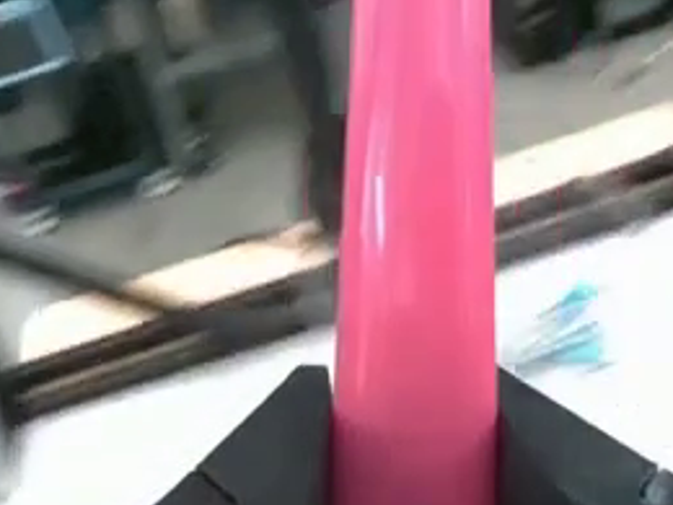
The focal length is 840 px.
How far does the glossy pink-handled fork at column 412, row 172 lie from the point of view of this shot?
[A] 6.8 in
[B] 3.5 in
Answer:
B
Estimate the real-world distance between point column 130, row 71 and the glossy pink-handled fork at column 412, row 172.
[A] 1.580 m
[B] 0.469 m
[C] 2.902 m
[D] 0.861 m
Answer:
C
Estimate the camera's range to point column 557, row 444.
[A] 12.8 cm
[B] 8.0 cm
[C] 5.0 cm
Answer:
B
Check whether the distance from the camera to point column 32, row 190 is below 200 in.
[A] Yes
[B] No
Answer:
A
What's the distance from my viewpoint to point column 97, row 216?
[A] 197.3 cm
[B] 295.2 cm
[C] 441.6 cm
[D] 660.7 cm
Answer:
B
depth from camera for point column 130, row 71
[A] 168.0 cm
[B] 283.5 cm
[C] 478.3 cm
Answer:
B
